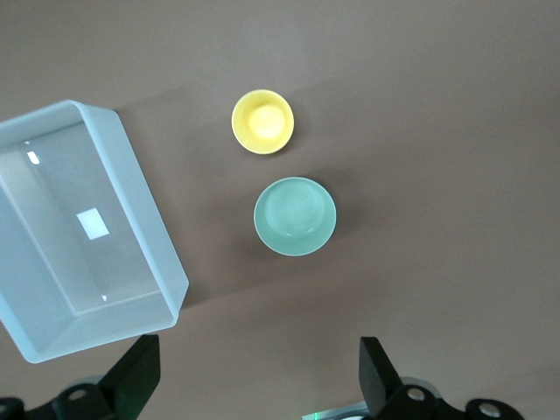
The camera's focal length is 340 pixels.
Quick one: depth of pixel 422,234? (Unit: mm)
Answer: 543 mm or so.
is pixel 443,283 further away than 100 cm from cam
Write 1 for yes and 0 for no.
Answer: 0
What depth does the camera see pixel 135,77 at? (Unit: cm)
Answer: The depth is 47.6 cm.
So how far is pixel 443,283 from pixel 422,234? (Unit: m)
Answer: About 0.102 m.
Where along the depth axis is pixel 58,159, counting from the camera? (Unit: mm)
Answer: I'd say 512 mm.
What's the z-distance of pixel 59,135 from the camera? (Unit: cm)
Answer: That's 50.0 cm.
